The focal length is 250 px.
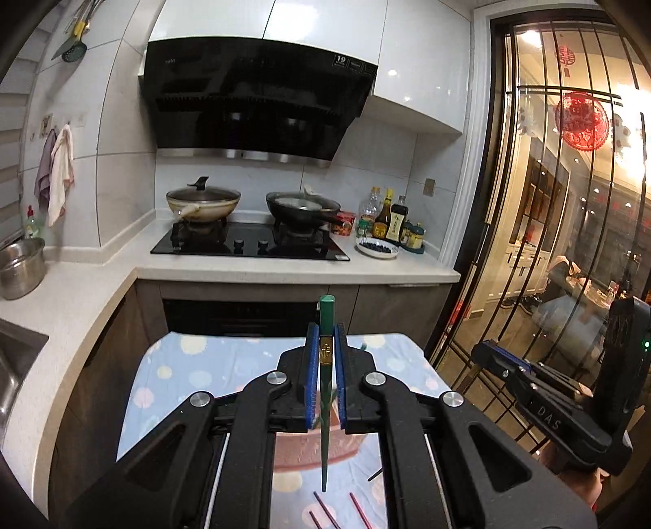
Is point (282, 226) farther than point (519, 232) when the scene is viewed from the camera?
No

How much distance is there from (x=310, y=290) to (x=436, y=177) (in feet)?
3.017

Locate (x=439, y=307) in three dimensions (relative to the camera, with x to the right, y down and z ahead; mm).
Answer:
(556, 214, 1131)

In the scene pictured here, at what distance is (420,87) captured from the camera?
2.730 feet

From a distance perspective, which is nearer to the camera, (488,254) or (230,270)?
(230,270)

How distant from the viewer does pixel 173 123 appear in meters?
0.835

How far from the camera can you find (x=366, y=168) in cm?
134.3

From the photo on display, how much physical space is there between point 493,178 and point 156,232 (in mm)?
1556

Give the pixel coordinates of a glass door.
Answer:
[549,244]

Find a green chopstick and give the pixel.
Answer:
[326,407]

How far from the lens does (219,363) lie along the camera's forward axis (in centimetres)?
46.2

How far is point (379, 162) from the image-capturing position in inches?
53.17

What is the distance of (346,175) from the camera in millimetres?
1328

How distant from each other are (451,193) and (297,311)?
3.014 ft

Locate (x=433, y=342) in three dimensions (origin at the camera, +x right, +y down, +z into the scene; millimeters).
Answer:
(583, 423, 1228)

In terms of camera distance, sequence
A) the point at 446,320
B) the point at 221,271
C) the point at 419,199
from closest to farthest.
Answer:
the point at 221,271, the point at 446,320, the point at 419,199

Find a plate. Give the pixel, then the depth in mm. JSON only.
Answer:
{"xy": [376, 248], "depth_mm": 1102}

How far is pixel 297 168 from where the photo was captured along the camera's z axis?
1232mm

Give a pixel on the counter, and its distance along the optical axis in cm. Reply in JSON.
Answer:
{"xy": [285, 269], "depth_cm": 82.2}

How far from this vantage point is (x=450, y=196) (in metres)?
1.115

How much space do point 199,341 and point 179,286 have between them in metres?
0.309
